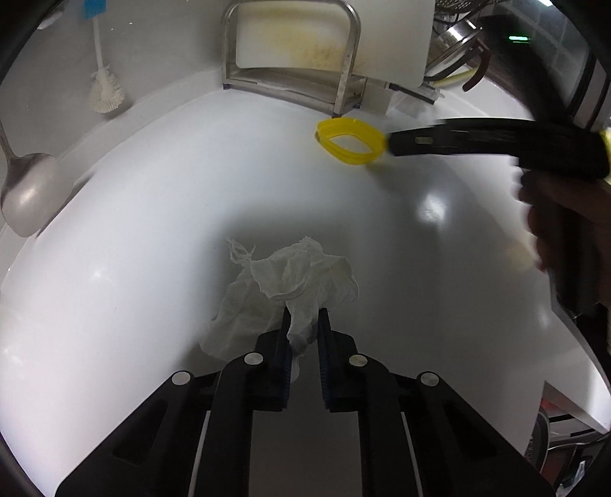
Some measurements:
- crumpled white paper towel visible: Y
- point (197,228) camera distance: 162 mm
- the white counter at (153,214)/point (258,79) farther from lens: Point (258,79)
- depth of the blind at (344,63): No blind in view
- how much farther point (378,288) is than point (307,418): 47 mm
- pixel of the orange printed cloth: Orange printed cloth not visible
